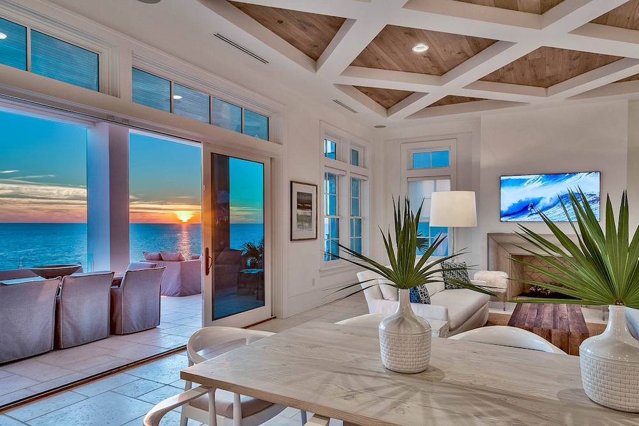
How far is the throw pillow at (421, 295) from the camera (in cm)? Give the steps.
Endpoints: (409, 296), (430, 296)
True size ≈ 19.1 cm
Size in the image = 430 - 409 = 21 px
Focal length ≈ 410 px
Depth = focal length · true size / size in the image = 410 · 19.1 / 21 = 372.9 cm
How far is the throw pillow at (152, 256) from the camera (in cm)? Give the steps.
Endpoints: (143, 255), (161, 257)
True size ≈ 34.7 cm
Size in the image = √((161 - 143)² + (257 - 255)²) = 18 px
Depth = focal length · true size / size in the image = 410 · 34.7 / 18 = 790.4 cm
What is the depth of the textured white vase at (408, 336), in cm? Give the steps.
Endpoints: (405, 288), (405, 373)
True size ≈ 29.5 cm
Size in the image = 373 - 288 = 85 px
Depth = focal length · true size / size in the image = 410 · 29.5 / 85 = 142.3 cm
